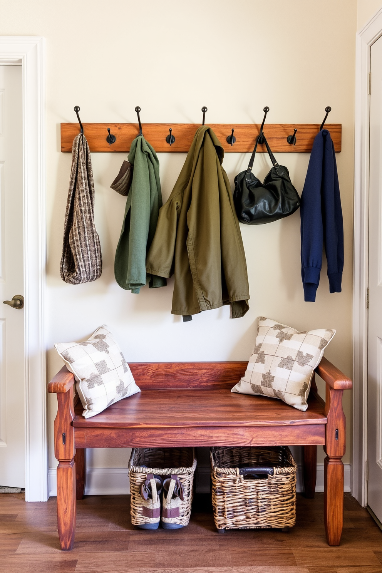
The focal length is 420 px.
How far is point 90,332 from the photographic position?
2.10m

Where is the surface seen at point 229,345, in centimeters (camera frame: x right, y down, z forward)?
(19, 30, 212)

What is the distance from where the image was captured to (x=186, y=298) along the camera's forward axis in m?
1.94

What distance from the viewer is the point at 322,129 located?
1979 millimetres

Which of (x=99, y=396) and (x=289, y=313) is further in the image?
(x=289, y=313)

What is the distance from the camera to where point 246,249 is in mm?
2102

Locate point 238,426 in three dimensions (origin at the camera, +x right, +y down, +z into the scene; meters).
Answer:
(0.19, 0.56, 1.70)

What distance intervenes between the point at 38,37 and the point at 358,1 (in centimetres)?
153

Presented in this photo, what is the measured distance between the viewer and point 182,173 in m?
1.96

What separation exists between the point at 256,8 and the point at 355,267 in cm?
133

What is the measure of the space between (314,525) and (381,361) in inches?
30.7

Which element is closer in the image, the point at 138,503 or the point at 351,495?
the point at 138,503

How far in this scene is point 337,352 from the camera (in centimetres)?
214

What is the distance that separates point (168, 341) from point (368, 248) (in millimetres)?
1063

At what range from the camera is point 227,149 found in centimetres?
204

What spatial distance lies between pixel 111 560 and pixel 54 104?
2.00 meters

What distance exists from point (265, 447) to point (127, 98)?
1.81 meters

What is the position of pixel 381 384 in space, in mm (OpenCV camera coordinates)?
(838, 431, 1855)

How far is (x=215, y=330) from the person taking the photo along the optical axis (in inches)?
83.3

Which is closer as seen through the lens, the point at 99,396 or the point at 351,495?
the point at 99,396

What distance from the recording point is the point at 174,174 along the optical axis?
207 centimetres
